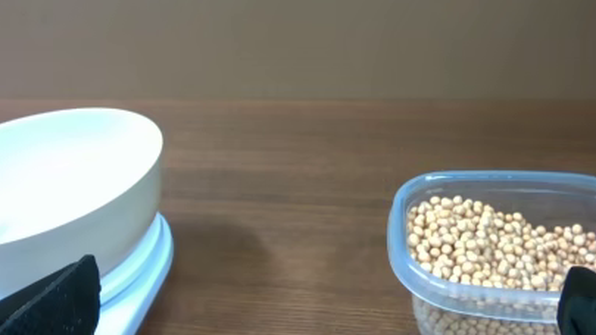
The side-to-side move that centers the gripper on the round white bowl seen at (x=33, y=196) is 233 mm to the left.
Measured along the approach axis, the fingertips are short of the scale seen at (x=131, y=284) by 165 mm.
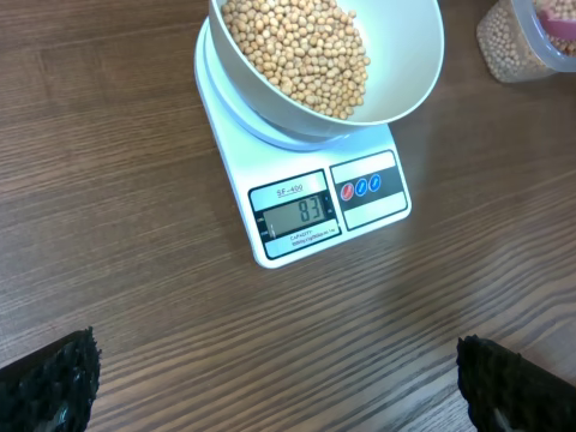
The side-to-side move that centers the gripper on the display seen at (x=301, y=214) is 10 mm to the right.
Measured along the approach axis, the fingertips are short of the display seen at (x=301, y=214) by 201 mm.
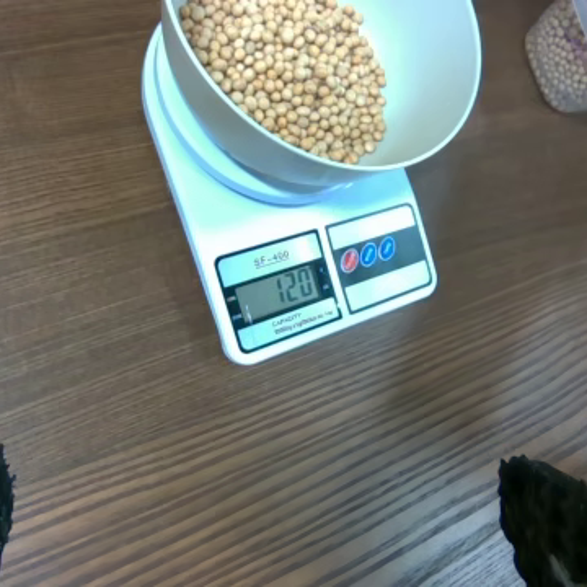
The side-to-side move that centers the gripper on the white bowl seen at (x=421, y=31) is 86 mm to the right.
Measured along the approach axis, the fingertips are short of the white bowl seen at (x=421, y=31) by 265 mm.
